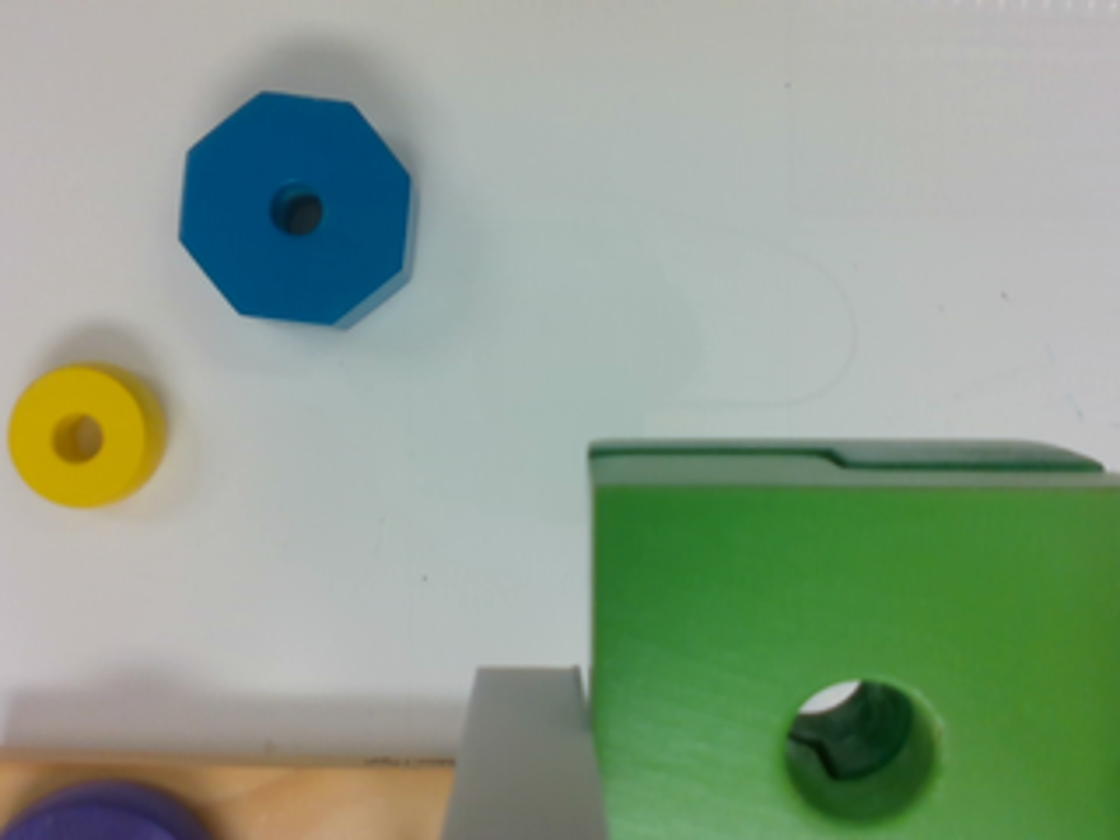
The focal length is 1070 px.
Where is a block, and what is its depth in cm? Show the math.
Location: (299, 194)
Endpoints: (182, 194), (412, 223)
Size in the image = sqrt((412 - 182)**2 + (223 - 194)**2) = 232 px
Actual size ~ 7.2 cm
Distance from the camera = focal length * actual size / size in the image = 1070 * 7.2 / 232 = 33.2 cm
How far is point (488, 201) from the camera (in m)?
0.37
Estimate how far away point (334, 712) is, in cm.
36.8
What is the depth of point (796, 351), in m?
0.37
